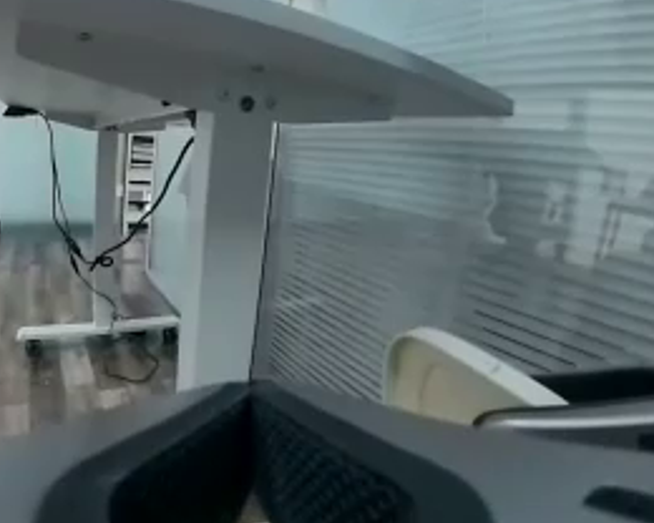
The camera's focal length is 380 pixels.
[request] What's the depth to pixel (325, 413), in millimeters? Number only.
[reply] 95
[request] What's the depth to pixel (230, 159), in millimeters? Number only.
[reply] 308
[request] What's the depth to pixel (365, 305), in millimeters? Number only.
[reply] 780
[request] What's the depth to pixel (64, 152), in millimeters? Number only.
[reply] 1954
